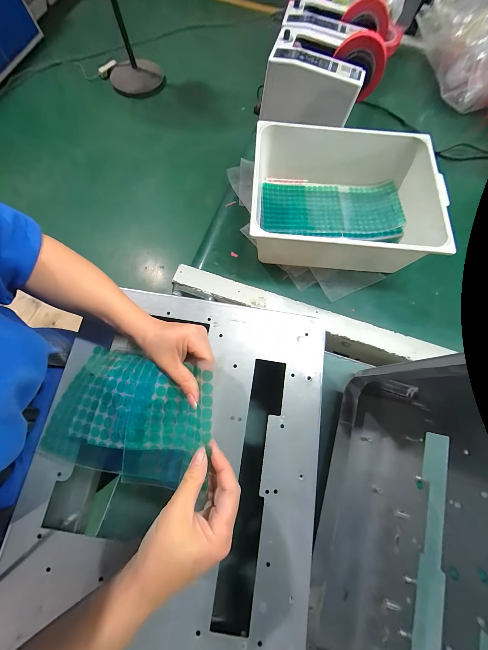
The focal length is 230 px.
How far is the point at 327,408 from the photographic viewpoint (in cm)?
44.0

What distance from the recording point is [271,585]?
0.26 meters

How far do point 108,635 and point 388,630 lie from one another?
1.345ft

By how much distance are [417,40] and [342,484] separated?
1.34 metres

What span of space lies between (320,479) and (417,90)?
118.6 cm

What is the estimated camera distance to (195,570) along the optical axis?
0.18 m

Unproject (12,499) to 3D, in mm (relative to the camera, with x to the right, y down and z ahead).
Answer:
(-269, 203, 270)

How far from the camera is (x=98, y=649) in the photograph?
0.16 meters

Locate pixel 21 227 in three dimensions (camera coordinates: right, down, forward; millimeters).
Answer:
(-237, -104, 248)

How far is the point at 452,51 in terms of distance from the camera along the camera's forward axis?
2.109 feet

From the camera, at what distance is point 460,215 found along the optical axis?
1.838 ft

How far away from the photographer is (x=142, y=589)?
17.1 centimetres

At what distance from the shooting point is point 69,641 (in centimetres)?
17.3

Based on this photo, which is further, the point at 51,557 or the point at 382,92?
the point at 382,92

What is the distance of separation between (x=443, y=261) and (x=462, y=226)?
0.12 m

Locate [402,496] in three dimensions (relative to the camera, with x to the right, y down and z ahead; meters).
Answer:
(0.263, 0.284, 0.384)

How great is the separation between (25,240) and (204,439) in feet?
0.94

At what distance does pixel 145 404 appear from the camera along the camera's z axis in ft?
0.83

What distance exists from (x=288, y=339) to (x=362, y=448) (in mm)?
265

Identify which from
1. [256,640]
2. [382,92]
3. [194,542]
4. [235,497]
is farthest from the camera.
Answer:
[382,92]

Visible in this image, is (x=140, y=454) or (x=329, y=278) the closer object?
(x=140, y=454)

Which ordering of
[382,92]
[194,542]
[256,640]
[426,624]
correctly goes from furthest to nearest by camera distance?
[382,92] → [426,624] → [256,640] → [194,542]

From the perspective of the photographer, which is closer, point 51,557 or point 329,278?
point 51,557
